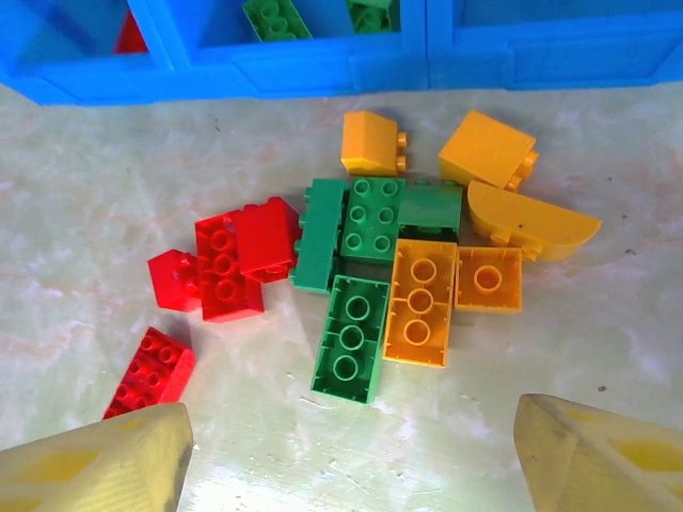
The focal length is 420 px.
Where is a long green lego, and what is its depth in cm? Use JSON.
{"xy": [314, 272], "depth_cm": 22.4}
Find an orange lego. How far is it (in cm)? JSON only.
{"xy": [487, 152], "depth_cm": 21.5}
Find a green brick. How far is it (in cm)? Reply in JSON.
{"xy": [349, 354], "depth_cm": 22.4}
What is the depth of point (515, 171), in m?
0.21
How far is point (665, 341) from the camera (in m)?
0.20
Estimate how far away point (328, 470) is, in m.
0.23
